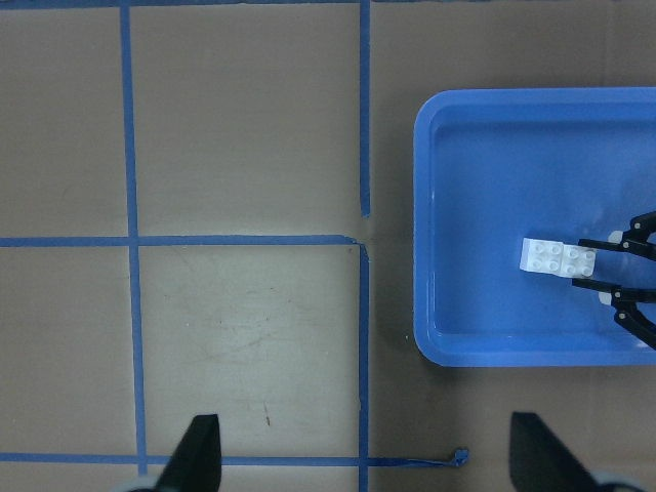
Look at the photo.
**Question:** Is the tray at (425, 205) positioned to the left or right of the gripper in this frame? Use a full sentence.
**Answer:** Compared with the jaws, the tray at (425, 205) is off to the right.

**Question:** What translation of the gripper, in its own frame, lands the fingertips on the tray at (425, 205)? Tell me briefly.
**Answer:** You'd move 7.6 cm right, 6.4 cm up and 30.5 cm forward.

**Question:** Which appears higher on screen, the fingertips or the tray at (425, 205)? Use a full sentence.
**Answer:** The tray at (425, 205) is higher in the picture.

